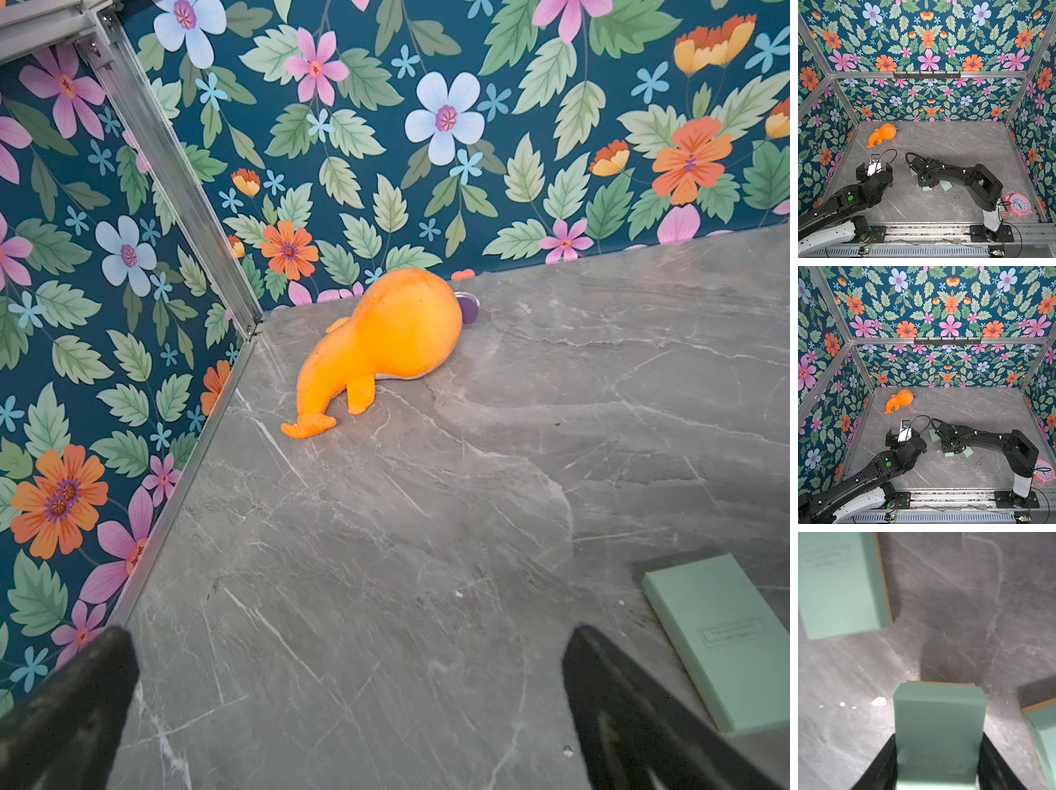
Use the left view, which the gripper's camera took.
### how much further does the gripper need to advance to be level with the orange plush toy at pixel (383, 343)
About 14.7 inches.

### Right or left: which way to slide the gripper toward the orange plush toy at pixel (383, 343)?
From what I can see, right.

